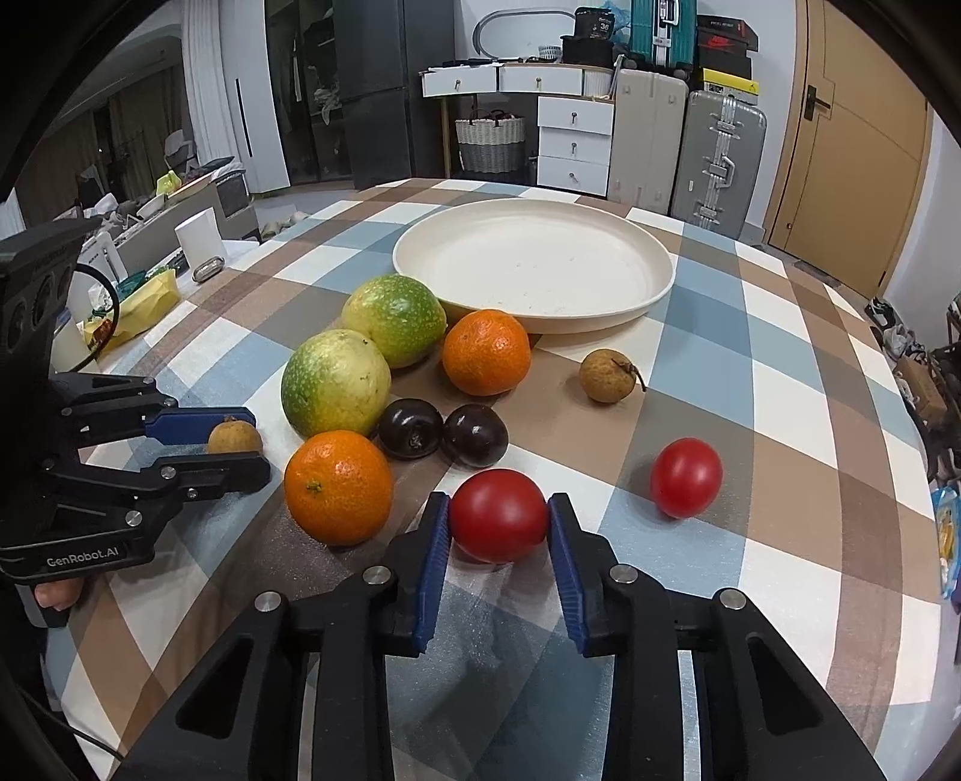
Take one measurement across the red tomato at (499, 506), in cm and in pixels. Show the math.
Actual size: about 3.1 cm
Opposite edges: (499, 468), (499, 564)
Size in the image = 564 - 468 = 96 px
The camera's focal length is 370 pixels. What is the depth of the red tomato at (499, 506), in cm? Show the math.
Depth = focal length * actual size / size in the image = 370 * 3.1 / 96 = 11.9 cm
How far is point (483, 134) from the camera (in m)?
1.55
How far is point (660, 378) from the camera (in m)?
0.19
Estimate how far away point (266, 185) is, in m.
2.50
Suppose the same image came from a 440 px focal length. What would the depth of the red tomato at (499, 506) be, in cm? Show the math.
Depth = focal length * actual size / size in the image = 440 * 3.1 / 96 = 14.2 cm
